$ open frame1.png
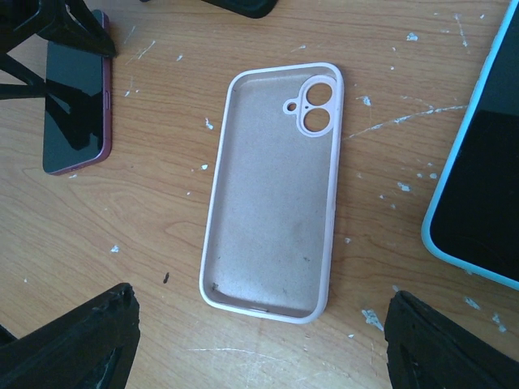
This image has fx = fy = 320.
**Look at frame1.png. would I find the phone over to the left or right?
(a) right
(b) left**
(b)

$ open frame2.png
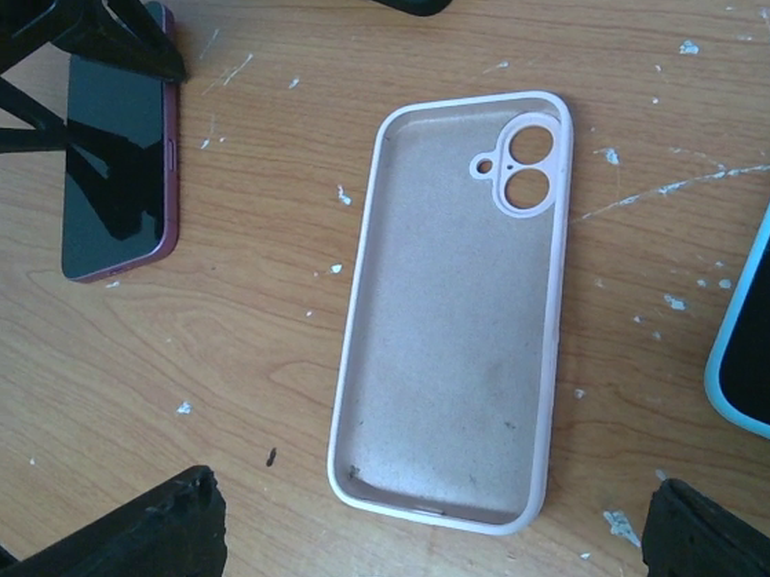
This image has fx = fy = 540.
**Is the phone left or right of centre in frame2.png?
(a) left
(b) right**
(a)

